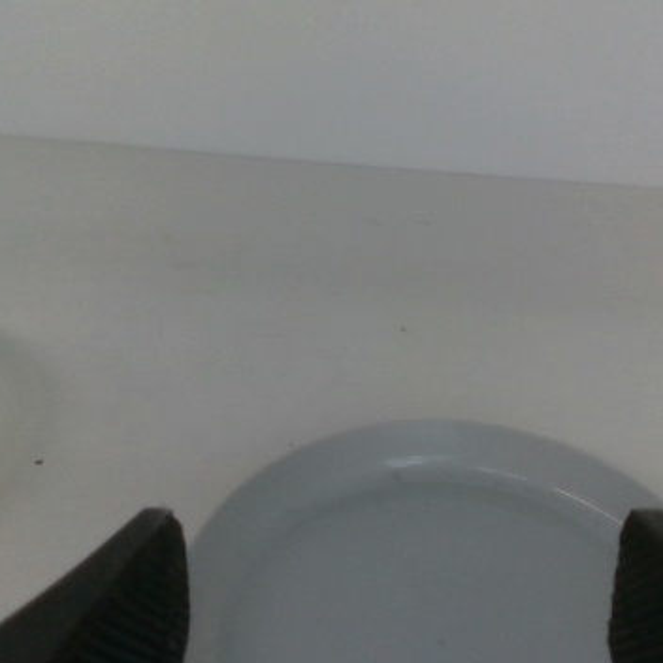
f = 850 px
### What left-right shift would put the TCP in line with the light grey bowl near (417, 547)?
Right 0.6 inches.

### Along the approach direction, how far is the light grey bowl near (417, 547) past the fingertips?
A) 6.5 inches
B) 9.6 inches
A

